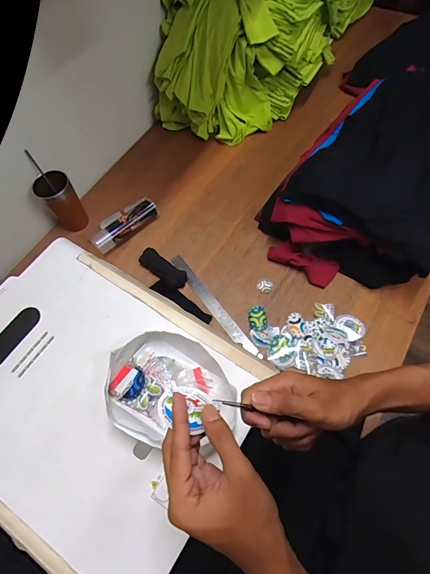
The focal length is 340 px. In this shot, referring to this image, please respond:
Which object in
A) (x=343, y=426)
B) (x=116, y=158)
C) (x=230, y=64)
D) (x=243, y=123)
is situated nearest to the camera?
(x=343, y=426)

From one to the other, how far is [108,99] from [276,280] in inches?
27.64

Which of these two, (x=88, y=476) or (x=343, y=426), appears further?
(x=88, y=476)

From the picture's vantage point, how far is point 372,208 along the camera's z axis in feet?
2.269

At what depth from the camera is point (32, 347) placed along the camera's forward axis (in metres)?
0.584

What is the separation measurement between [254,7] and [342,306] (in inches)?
29.05

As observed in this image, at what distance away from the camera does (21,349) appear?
58.2 centimetres

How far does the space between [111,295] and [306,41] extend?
856mm

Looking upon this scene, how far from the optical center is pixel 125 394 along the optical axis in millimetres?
523

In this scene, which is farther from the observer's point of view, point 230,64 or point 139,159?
point 139,159

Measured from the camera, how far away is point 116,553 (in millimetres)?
457

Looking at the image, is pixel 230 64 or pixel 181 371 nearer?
pixel 181 371

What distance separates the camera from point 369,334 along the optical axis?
2.388 feet

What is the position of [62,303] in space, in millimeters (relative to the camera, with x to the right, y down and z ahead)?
(-275, 30, 610)

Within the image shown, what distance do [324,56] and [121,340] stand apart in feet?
3.411

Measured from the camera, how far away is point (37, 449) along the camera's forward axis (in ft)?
1.694

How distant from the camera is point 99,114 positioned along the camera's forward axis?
99.6cm

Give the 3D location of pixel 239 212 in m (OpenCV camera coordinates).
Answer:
(0.065, -0.196, 0.892)

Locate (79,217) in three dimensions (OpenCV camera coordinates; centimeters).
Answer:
(-34.7, -17.9, 86.7)

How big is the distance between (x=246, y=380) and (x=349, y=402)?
0.220 metres

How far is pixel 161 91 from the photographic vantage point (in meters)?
0.951

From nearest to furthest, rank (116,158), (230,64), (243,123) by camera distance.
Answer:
(230,64) → (243,123) → (116,158)

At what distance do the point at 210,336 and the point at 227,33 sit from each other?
74.5 cm
